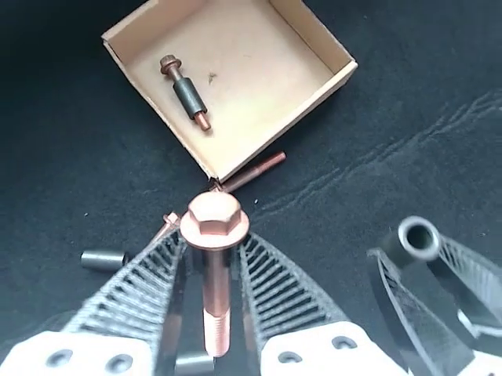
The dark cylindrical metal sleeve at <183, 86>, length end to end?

0.033 m

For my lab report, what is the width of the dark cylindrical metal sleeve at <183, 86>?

0.017 m

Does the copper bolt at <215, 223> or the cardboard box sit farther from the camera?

the cardboard box

